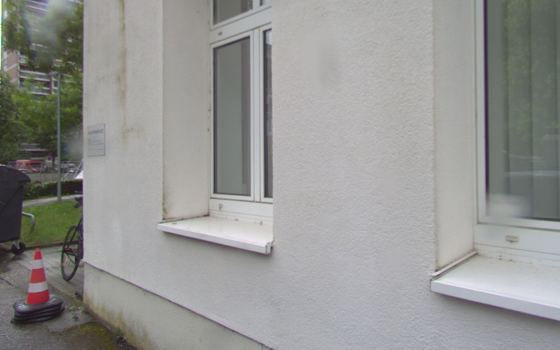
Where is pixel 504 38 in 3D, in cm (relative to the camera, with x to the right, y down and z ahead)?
(89, -53, 157)

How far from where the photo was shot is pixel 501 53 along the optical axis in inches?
62.3

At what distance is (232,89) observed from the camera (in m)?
3.36

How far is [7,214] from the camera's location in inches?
257

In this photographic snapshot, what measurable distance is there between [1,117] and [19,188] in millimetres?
51641

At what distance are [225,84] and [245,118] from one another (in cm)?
37

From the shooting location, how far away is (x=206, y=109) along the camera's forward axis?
123 inches

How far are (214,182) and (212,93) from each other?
0.67 m

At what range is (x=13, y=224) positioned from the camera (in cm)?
653

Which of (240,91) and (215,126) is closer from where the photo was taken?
(215,126)

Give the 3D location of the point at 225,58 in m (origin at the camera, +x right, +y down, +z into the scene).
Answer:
(-0.44, -0.92, 3.26)

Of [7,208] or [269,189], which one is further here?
[7,208]

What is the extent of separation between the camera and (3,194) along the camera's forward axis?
6.36 metres

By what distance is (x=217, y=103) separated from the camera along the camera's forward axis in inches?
124

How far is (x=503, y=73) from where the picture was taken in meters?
1.59

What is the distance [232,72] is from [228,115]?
432 millimetres

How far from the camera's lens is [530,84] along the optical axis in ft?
5.21

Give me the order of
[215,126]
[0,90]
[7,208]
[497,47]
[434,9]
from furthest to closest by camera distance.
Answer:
1. [0,90]
2. [7,208]
3. [215,126]
4. [497,47]
5. [434,9]

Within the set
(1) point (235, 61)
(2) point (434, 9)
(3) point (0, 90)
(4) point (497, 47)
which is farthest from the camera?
(3) point (0, 90)

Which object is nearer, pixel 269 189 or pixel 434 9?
pixel 434 9

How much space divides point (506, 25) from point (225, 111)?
210 cm

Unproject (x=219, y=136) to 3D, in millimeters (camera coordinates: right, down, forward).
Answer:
(-480, -298, 3190)

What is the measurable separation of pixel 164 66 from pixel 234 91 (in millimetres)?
607
